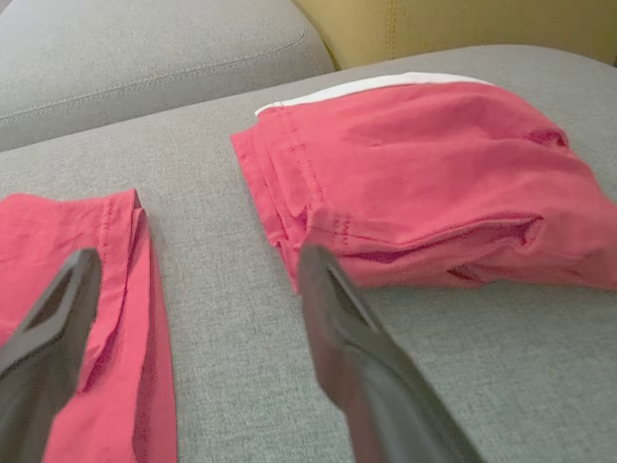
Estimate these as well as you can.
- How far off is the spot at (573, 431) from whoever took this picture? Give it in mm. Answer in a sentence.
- The spot at (573, 431) has a depth from the camera of 194 mm.
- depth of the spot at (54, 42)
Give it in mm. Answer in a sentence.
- The spot at (54, 42) sits 629 mm from the camera.
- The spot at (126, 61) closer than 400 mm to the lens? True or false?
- False.
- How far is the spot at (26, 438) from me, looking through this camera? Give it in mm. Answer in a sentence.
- From the lens, the spot at (26, 438) is about 63 mm away.
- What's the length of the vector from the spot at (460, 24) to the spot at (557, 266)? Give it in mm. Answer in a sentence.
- From the spot at (460, 24) to the spot at (557, 266) it is 428 mm.
